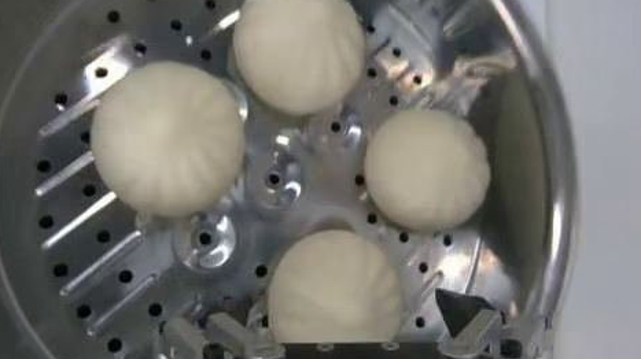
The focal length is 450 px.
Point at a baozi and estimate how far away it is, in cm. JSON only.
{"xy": [165, 139], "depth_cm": 20.4}
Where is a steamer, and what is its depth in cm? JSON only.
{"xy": [33, 102], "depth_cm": 22.9}
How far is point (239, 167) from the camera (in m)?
0.230
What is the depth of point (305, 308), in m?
0.249
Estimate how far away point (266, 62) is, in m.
0.246
